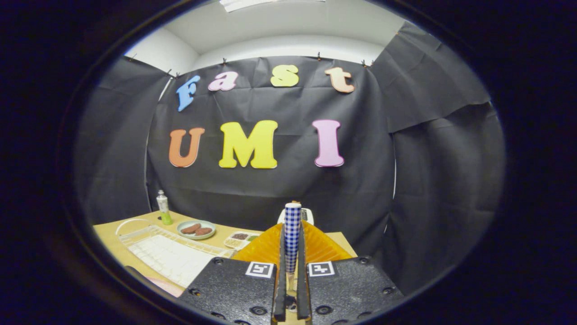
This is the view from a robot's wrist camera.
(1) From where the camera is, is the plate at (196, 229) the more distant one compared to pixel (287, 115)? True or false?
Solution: False.
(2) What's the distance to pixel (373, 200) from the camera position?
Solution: Approximately 721 millimetres.
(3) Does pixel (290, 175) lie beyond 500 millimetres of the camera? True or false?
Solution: True.
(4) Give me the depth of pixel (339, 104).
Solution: Somewhere near 775 millimetres.
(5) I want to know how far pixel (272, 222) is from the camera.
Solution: It's roughly 741 millimetres from the lens.
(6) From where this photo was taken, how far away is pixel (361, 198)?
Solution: Pixel (361, 198) sits about 732 millimetres away.
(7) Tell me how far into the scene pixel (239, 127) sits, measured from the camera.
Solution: Its depth is about 782 millimetres.
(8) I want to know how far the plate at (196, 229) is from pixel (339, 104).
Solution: I get 1120 millimetres.
